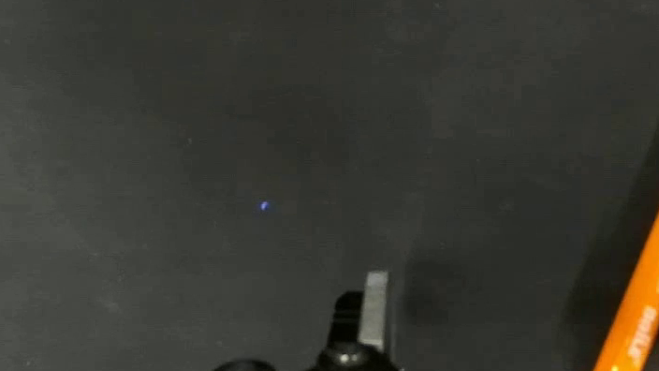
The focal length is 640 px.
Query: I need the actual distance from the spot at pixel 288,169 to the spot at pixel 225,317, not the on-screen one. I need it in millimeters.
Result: 49 millimeters
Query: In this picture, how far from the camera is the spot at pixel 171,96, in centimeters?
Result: 17 centimeters
